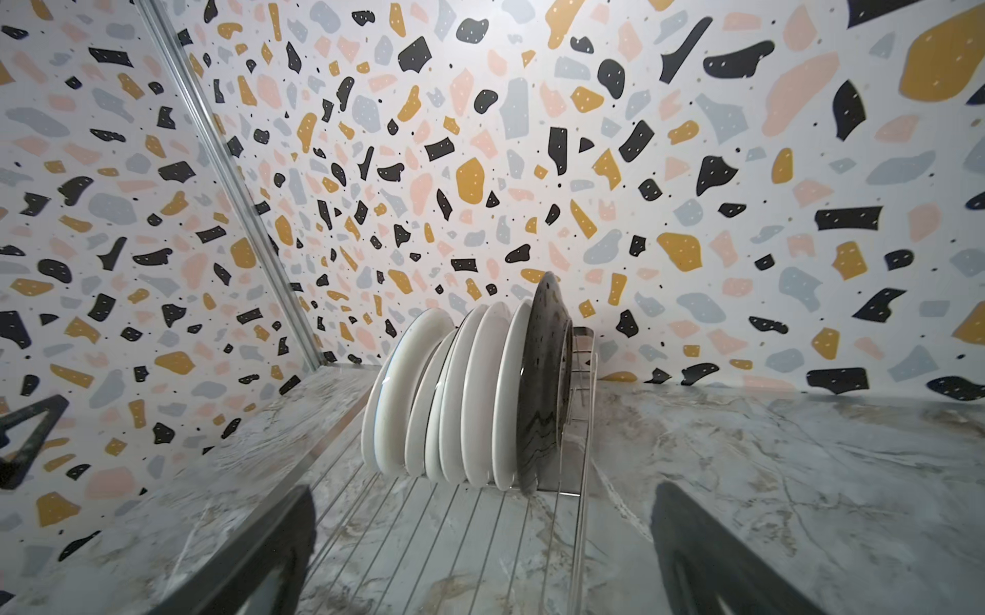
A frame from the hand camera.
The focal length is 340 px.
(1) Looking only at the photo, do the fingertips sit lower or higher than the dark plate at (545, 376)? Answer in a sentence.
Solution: The fingertips are lower in the photo.
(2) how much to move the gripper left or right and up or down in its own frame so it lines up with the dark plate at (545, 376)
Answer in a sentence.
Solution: Move the gripper 2.3 inches to the right and 4.2 inches down.
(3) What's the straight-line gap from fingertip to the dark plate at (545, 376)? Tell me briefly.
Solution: My estimate: 8.8 inches.
